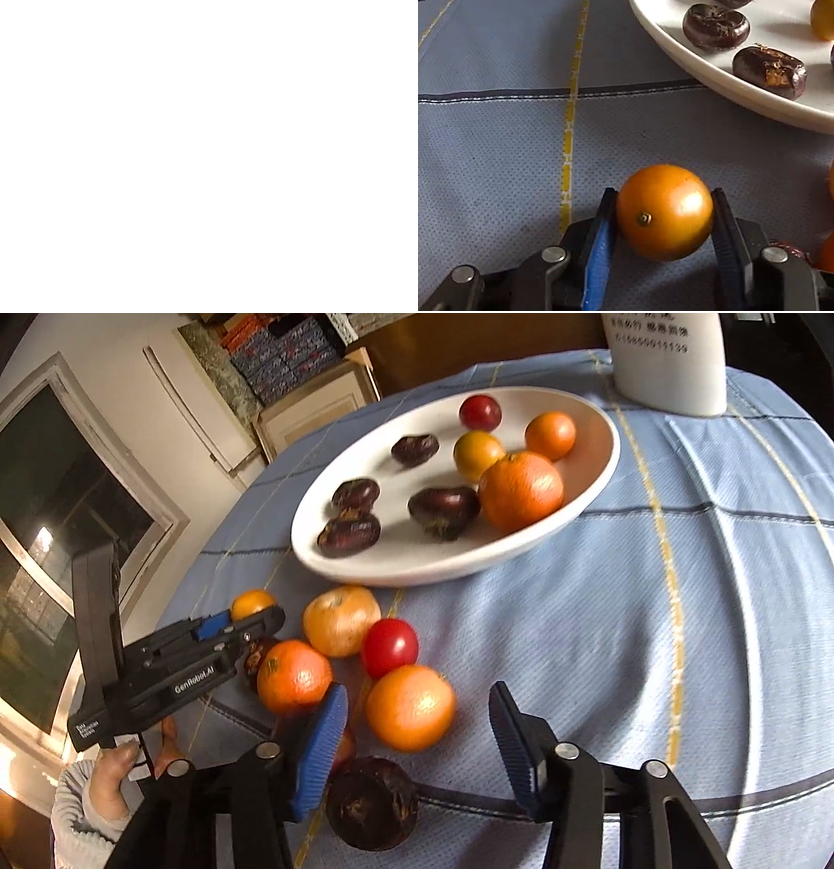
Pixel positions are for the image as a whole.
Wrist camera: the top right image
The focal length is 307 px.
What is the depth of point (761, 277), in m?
0.07
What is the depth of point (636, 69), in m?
0.19
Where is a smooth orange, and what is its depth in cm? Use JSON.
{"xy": [665, 212], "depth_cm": 9.5}
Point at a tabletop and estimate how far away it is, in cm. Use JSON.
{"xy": [469, 94], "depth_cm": 16.8}
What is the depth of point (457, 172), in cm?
13.3
